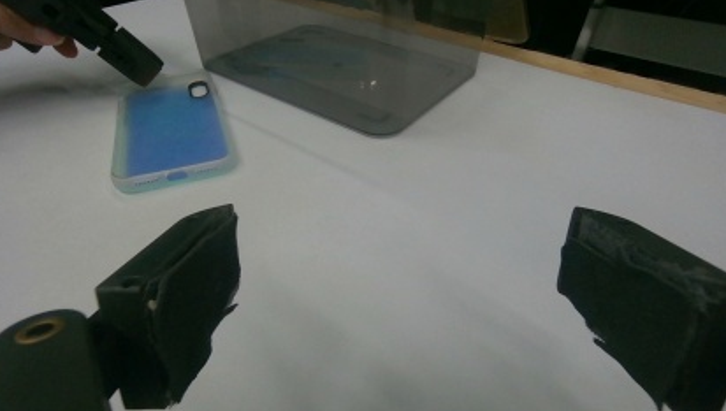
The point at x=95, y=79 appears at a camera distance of 348 mm.
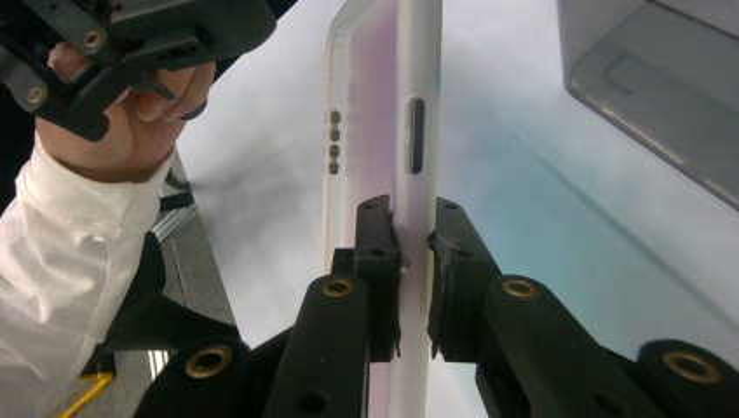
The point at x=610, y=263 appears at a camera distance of 193 mm.
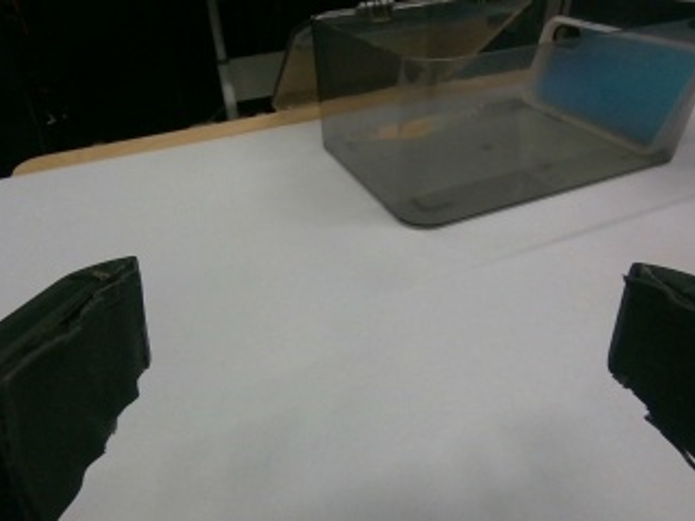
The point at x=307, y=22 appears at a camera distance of 348 mm.
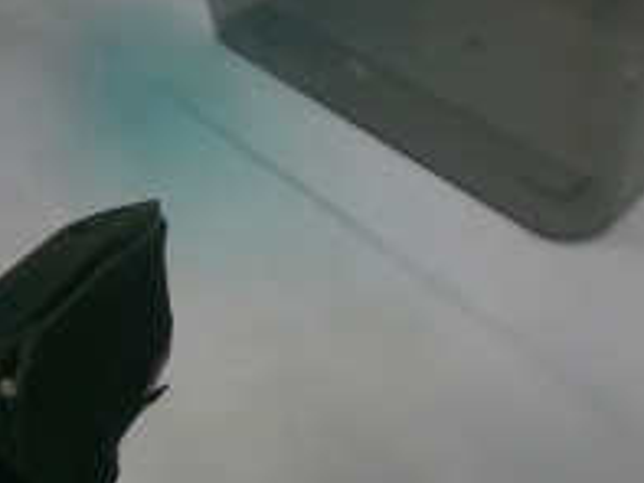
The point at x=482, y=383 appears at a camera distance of 216 mm.
